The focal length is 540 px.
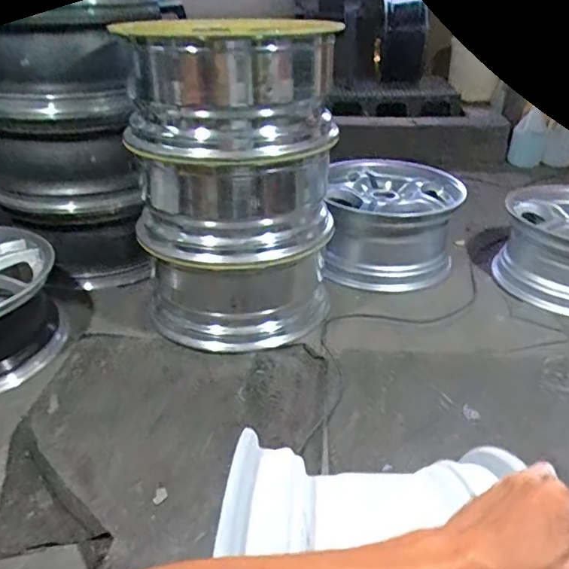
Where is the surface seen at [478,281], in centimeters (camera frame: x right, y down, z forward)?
(55.2, -0.7, 154.1)

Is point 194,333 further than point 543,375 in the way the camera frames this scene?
Yes

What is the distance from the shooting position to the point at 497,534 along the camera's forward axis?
335 millimetres

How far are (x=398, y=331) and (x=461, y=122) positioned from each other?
1491mm

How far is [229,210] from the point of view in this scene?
1176 millimetres

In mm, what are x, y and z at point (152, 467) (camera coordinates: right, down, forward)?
(-235, 327, 964)

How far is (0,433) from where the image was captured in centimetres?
102.6

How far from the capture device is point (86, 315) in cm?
147.2

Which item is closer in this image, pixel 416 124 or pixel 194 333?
pixel 194 333

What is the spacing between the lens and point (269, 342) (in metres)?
1.263

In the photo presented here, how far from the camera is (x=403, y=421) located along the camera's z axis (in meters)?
1.054

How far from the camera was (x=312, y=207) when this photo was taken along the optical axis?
121.5cm

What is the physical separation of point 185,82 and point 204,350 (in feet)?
2.014

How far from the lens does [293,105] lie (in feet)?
3.564

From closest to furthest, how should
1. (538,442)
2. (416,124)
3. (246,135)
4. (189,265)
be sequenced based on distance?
1. (538,442)
2. (246,135)
3. (189,265)
4. (416,124)

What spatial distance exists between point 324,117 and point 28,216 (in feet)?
2.809

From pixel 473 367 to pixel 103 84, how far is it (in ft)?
3.936

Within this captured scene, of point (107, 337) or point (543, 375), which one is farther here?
point (107, 337)

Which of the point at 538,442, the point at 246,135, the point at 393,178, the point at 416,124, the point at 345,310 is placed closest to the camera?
the point at 538,442

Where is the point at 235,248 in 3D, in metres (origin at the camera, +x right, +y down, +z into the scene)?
(-0.106, -0.078, 1.182)

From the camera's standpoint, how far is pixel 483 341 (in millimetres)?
1287

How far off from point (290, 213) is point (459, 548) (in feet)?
3.035

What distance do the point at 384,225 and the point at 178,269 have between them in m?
0.587
